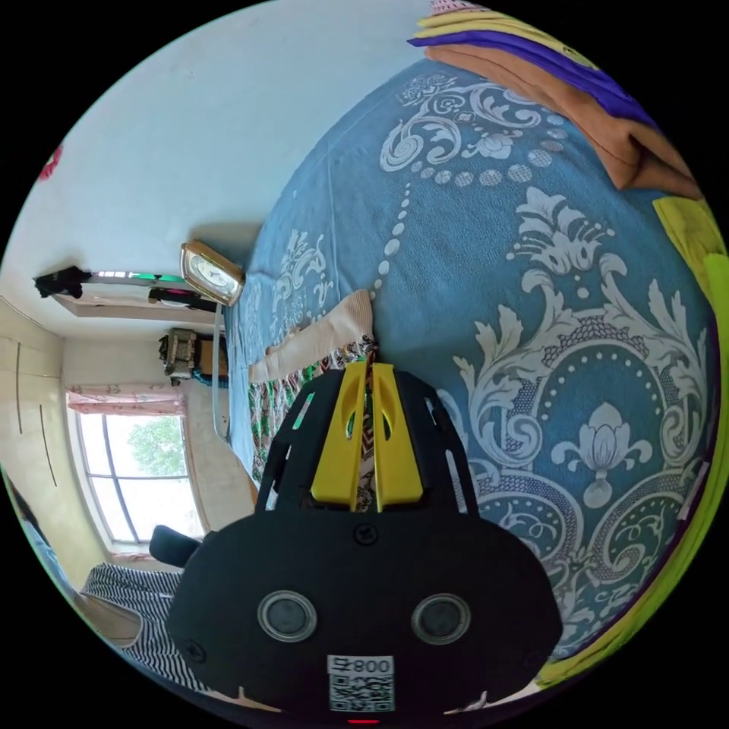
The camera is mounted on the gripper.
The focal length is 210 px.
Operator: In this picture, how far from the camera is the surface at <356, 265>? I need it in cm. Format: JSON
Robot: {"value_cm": 28}
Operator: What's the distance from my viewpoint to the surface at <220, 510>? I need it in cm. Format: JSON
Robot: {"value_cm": 273}
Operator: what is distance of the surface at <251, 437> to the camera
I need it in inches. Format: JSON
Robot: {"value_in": 30}
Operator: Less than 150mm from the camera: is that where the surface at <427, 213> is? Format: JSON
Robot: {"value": false}
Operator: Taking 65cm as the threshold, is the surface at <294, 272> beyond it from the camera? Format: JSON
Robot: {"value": false}
